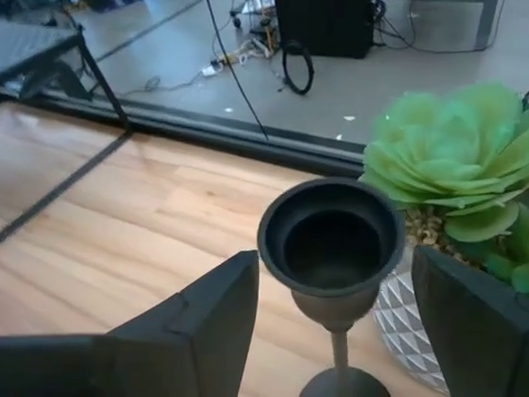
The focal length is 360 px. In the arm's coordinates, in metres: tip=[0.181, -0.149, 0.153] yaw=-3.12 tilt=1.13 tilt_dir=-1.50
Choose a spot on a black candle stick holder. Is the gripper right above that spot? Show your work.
Black candle stick holder: at (332, 225)
Where the gripper would land: (340, 260)
Error right in the image ≈ -0.001 m
Error up in the image ≈ 0.000 m
Image right, in the arm's axes = (cos(yaw), sin(yaw)) = (cos(-3.12), sin(-3.12)) = (-1.000, -0.022)
Image up, in the arm's axes = (-sin(yaw), cos(yaw)) = (0.022, -1.000)
Move = error right · image right + error up · image up = -0.001 · (-1.000, -0.022) + 0.000 · (0.022, -1.000) = (0.001, 0.000) m
Target = tip + move = (0.181, -0.149) + (0.001, 0.000) = (0.182, -0.149) m
Length of the move = √(0.001² + 0.000²) = 0.001 m
Lined up (within 0.02 m)? 0.001 < 0.02, so yes
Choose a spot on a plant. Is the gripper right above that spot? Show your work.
Plant: at (461, 150)
Where the gripper would land: (340, 260)
Error right in the image ≈ 0.062 m
Error up in the image ≈ 0.072 m
Image right, in the arm's axes = (cos(yaw), sin(yaw)) = (cos(-3.12), sin(-3.12)) = (-1.000, -0.022)
Image up, in the arm's axes = (-sin(yaw), cos(yaw)) = (0.022, -1.000)
Move = error right · image right + error up · image up = 0.062 · (-1.000, -0.022) + 0.072 · (0.022, -1.000) = (-0.060, -0.073) m
Target = tip + move = (0.181, -0.149) + (-0.060, -0.073) = (0.121, -0.222) m
Length of the move = √((-0.060)² + (-0.073)²) = 0.094 m
Lined up (within 0.02 m)? 0.094 ≥ 0.02, so no
